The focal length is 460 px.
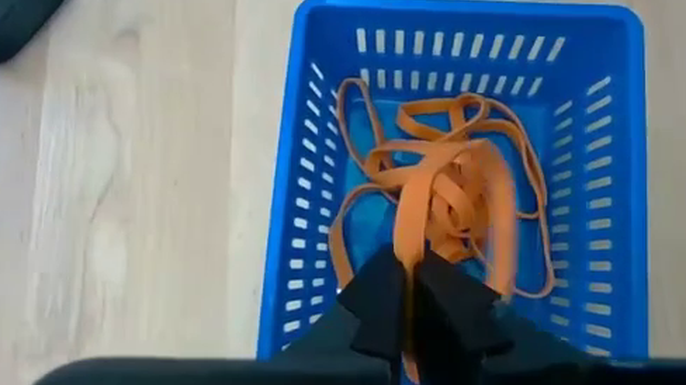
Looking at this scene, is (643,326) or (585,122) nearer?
(643,326)

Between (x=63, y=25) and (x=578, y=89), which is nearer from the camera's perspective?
(x=578, y=89)

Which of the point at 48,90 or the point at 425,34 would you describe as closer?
the point at 425,34

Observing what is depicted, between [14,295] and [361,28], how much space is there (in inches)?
7.62

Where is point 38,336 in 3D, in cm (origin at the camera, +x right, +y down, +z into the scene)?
(-13.5, 6.4, 20.6)

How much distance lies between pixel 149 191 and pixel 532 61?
0.566 ft

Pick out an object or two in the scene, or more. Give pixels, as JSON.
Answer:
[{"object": "orange rubber band", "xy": [450, 210]}]

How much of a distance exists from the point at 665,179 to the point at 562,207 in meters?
0.054

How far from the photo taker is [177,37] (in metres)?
0.224

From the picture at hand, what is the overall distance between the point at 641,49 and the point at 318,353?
0.143 metres

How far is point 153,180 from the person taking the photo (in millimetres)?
213

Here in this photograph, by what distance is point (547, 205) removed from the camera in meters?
0.184

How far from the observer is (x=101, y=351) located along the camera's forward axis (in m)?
0.202

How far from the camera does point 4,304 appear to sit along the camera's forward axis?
0.210m

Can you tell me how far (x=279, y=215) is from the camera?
0.144 meters

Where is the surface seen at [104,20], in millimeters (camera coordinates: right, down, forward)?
(-118, -86, 230)

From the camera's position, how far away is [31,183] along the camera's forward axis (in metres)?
0.219

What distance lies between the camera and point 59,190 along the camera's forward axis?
0.217 m
